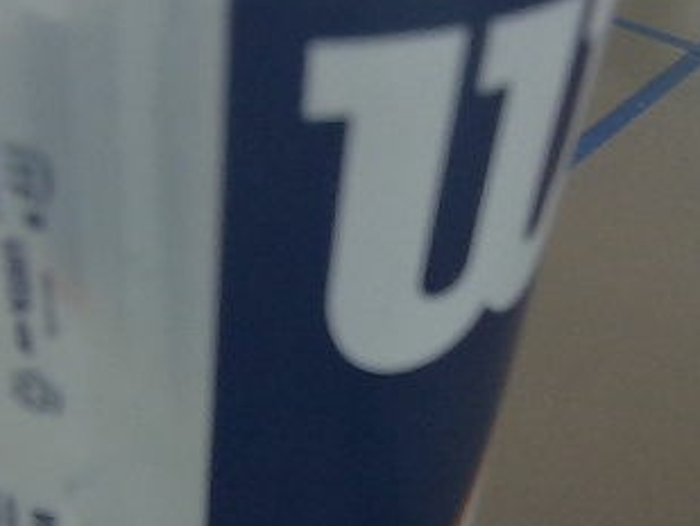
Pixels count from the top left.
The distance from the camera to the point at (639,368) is 34.5 centimetres.
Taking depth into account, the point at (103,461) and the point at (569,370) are 26.6 centimetres apart.
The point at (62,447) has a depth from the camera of 9.0 centimetres.
